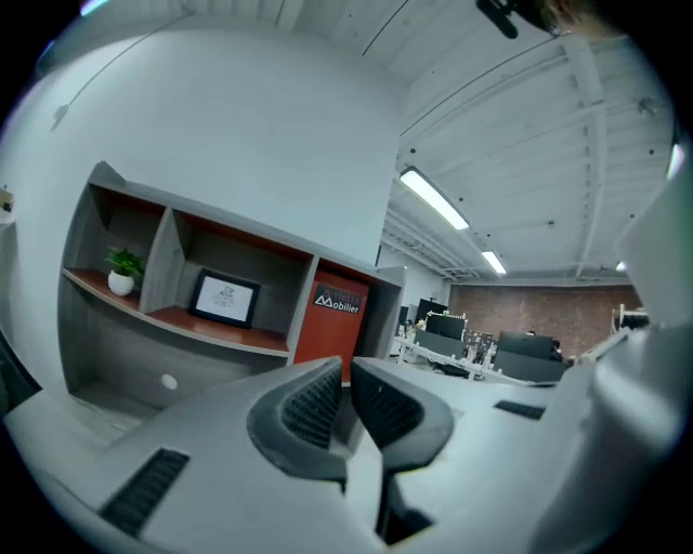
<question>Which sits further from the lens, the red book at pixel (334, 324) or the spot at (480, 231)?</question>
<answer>The spot at (480, 231).</answer>
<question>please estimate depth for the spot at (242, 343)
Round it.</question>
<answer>27 cm.</answer>
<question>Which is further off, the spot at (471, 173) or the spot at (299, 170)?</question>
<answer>The spot at (471, 173).</answer>
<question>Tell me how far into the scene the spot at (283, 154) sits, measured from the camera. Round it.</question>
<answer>42 cm.</answer>
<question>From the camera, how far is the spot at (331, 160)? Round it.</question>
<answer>50 cm.</answer>
